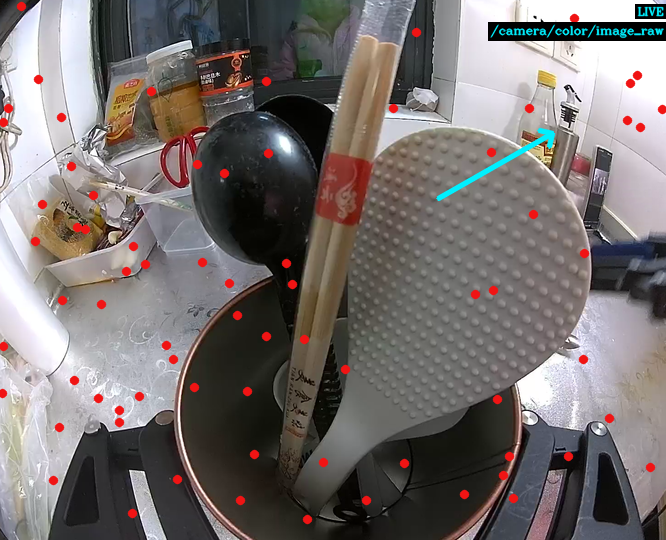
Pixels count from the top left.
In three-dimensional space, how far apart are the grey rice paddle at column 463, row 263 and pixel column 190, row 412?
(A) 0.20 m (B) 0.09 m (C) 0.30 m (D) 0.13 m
(B)

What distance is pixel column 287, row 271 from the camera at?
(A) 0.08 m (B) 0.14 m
(A)

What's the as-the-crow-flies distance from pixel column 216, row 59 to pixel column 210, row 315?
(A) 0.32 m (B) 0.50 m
(A)

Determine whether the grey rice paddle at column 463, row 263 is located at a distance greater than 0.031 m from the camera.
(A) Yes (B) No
(A)

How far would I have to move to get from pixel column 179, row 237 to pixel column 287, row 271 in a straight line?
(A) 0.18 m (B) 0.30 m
(B)

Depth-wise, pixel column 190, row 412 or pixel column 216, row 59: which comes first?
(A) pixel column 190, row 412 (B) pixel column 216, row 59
(A)

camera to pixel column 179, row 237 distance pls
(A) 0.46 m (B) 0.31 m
(B)

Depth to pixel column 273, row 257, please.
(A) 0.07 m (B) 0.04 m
(A)

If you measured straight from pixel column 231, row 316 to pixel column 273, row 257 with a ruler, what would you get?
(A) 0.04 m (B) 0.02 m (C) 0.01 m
(A)

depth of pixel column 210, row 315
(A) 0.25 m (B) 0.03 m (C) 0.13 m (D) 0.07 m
(A)

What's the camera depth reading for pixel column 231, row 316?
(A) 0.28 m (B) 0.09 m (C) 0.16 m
(B)

